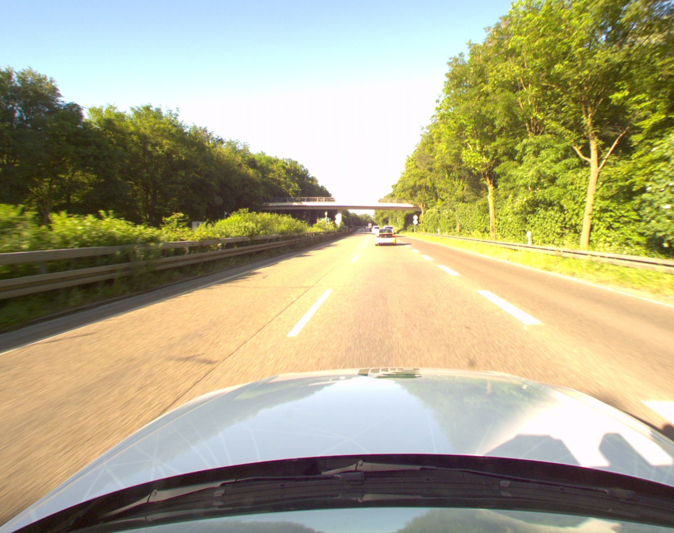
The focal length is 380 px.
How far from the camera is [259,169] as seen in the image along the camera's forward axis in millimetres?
71413

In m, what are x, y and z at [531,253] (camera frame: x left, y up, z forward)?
(-7.68, 0.47, 13.98)

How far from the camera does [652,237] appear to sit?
1091 centimetres

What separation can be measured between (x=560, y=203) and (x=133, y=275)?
17888 mm

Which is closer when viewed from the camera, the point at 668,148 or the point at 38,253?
the point at 38,253

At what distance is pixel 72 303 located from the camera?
814cm

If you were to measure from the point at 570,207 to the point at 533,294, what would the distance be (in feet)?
35.3

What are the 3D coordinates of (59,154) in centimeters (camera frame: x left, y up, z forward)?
(2177, 898, 3220)

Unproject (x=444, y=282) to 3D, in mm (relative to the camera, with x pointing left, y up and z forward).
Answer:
(-3116, -429, 10536)

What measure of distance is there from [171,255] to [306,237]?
21.1 metres

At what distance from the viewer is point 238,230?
1863 centimetres

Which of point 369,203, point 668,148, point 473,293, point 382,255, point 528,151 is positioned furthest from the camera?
point 369,203

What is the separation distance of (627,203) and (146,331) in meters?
15.8

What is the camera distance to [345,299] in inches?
331

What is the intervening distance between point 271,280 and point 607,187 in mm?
14017

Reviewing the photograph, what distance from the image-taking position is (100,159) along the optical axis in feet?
113

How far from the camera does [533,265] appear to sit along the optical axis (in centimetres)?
1342

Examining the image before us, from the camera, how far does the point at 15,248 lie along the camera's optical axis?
7.76 metres

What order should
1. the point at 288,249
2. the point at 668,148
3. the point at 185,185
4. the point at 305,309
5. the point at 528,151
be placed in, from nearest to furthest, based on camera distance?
1. the point at 305,309
2. the point at 668,148
3. the point at 528,151
4. the point at 288,249
5. the point at 185,185

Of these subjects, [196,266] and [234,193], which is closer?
[196,266]

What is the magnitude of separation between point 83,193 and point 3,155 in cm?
741

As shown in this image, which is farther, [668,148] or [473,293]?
[668,148]

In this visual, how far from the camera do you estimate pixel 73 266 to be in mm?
8964
